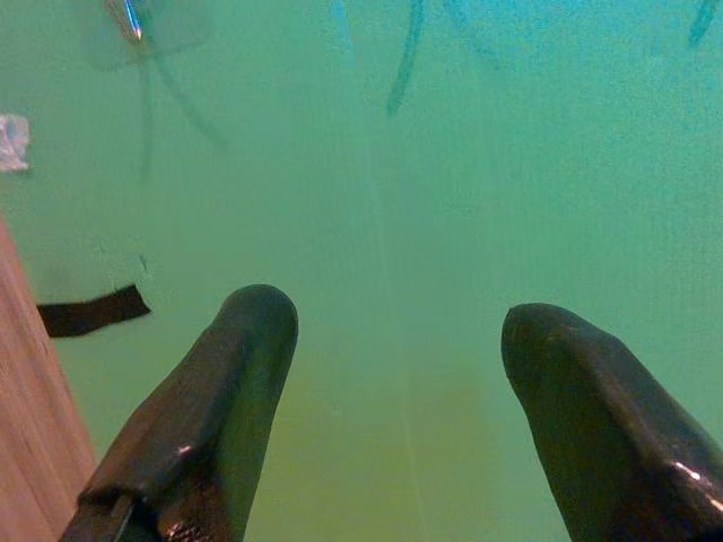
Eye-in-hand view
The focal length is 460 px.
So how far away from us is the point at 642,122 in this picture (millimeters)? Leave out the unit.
152
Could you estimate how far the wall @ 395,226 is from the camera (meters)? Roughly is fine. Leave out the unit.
0.18
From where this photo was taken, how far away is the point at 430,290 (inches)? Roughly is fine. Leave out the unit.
7
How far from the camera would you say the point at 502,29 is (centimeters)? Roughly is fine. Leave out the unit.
15
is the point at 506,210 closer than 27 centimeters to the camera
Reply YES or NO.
YES
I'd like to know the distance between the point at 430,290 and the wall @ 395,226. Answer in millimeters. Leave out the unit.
29
